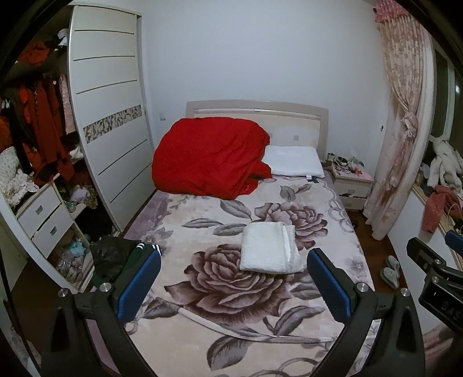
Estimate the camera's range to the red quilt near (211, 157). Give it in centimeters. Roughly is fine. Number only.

118

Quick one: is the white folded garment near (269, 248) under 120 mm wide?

No.

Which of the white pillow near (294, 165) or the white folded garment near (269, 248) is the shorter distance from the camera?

white folded garment

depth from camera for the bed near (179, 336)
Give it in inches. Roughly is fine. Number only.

19

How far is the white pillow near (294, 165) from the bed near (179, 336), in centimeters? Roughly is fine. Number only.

138

